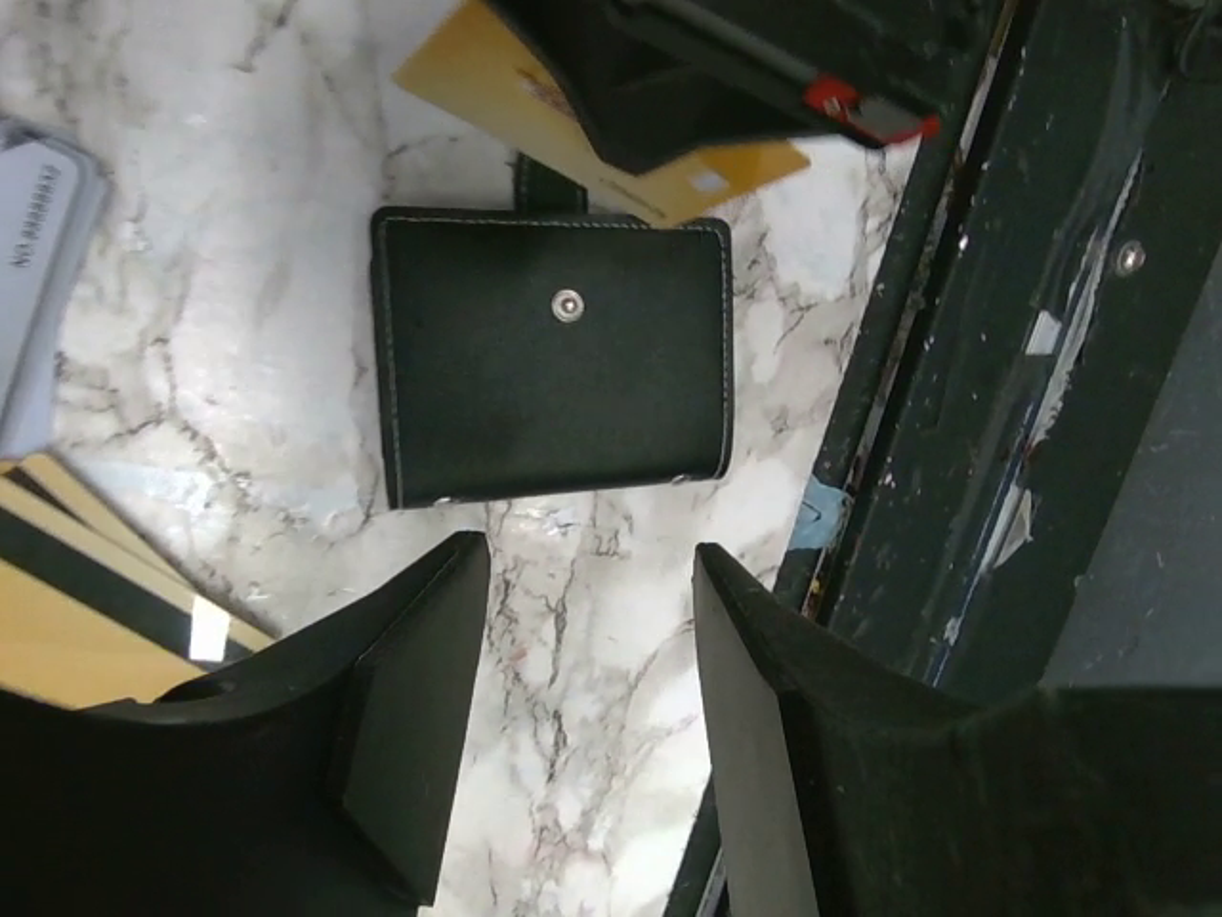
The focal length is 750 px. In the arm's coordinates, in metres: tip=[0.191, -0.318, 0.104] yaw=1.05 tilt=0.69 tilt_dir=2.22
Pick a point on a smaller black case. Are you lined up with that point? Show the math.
Smaller black case: pixel (510, 400)
Spot straight below the gripper: (516, 472)
Error right in the image ≈ -0.001 m
Error up in the image ≈ 0.021 m
Image right, in the arm's axes = (cos(yaw), sin(yaw)) = (cos(1.05), sin(1.05)) = (0.498, 0.867)
Image up, in the arm's axes = (-sin(yaw), cos(yaw)) = (-0.867, 0.498)
Move = error right × image right + error up × image up = -0.001 × (0.498, 0.867) + 0.021 × (-0.867, 0.498) = (-0.019, 0.010) m
New position = tip + move = (0.191, -0.318) + (-0.019, 0.010) = (0.172, -0.308) m
Distance to move = √((-0.019)² + 0.010²) = 0.021 m
Lined up (within 0.02 m)? 0.021 ≥ 0.02, so no
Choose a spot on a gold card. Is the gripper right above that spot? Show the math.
Gold card: pixel (472, 67)
Spot straight below the gripper: (516, 472)
Error right in the image ≈ -0.012 m
Error up in the image ≈ 0.098 m
Image right, in the arm's axes = (cos(yaw), sin(yaw)) = (cos(1.05), sin(1.05)) = (0.498, 0.867)
Image up, in the arm's axes = (-sin(yaw), cos(yaw)) = (-0.867, 0.498)
Move = error right × image right + error up × image up = -0.012 × (0.498, 0.867) + 0.098 × (-0.867, 0.498) = (-0.091, 0.038) m
New position = tip + move = (0.191, -0.318) + (-0.091, 0.038) = (0.100, -0.280) m
Distance to move = √((-0.091)² + 0.038²) = 0.099 m
Lined up (within 0.02 m)? 0.099 ≥ 0.02, so no
